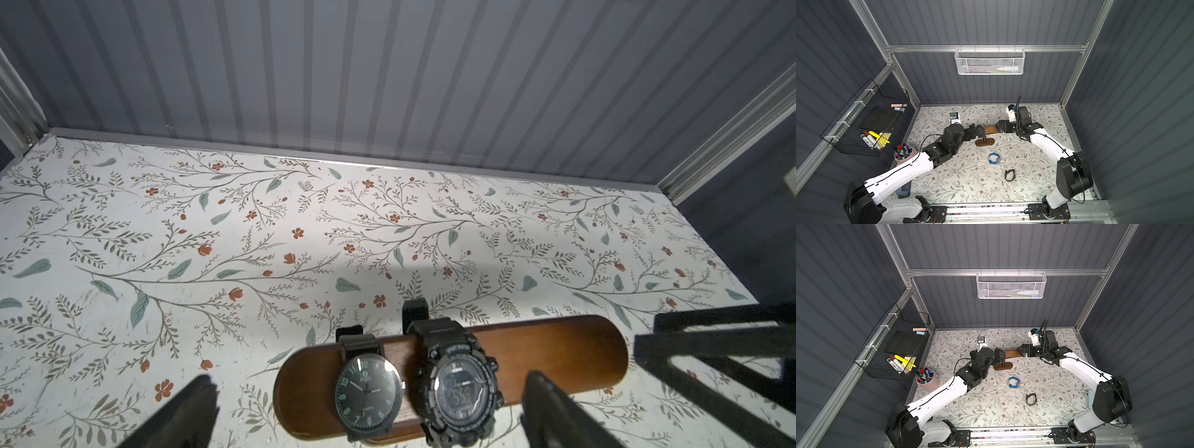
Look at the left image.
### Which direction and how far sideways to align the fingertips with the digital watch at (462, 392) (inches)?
2.2 in to the right

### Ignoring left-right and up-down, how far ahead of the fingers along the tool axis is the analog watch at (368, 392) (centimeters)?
4.8 cm

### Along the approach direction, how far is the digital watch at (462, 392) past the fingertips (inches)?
1.9 in

